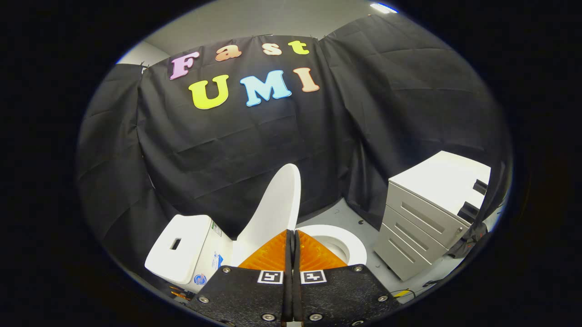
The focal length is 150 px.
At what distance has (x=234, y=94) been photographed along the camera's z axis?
37.77 inches

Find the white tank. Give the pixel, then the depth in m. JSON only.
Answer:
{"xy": [184, 247], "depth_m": 0.278}

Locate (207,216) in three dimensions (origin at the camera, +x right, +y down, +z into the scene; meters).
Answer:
(-0.314, 0.195, 0.448)

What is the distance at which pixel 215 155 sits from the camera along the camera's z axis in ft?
3.17

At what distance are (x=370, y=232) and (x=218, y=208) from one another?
44.15 inches

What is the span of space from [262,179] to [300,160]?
1.132 feet

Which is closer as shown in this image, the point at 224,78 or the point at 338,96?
the point at 224,78

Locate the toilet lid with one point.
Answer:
[278,204]

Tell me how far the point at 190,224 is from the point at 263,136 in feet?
2.86

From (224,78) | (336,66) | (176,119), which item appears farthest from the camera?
(336,66)

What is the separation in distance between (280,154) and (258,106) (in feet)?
1.58

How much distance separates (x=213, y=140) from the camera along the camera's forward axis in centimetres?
94.6

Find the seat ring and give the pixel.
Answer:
[350, 240]

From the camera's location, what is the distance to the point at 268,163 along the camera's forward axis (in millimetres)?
1116

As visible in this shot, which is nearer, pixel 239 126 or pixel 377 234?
pixel 377 234

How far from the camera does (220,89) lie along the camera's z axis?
0.91m

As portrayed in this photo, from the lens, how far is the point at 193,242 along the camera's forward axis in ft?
1.01

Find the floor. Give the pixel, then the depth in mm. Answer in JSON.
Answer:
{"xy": [338, 213], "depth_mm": 1137}

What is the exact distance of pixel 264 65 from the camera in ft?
3.20

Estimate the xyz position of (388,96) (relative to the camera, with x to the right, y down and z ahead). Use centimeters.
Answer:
(67.7, -61.3, 78.6)

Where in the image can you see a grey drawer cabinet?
(423, 218)

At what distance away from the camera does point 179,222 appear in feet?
1.27
